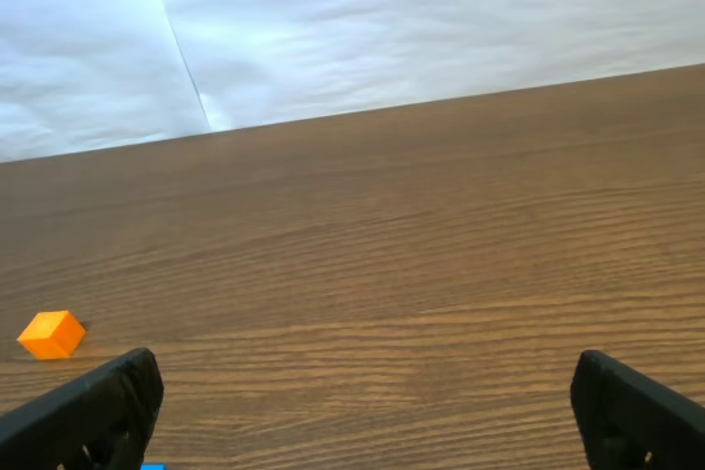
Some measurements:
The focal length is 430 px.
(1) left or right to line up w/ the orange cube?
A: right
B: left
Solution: B
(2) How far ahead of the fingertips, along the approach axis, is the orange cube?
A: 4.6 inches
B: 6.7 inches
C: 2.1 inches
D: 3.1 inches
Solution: B
